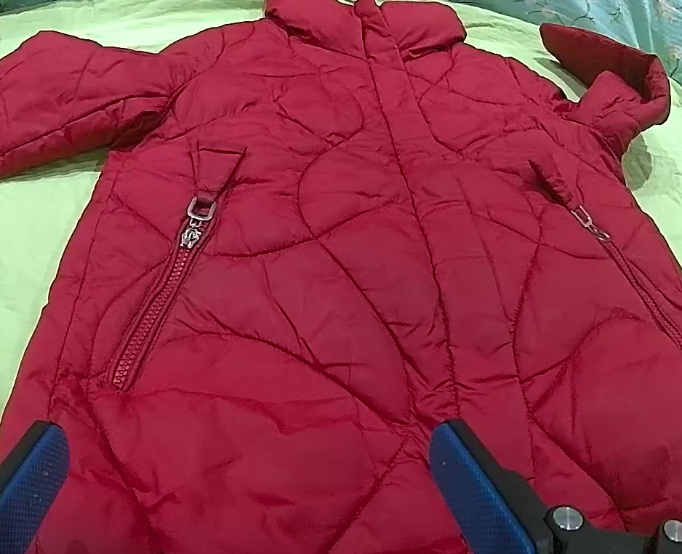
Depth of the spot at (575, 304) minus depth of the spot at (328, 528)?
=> 3.6 inches
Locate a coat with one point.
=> (364, 285)
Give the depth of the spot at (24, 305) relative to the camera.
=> 9.8 inches
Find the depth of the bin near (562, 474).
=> no bin in view
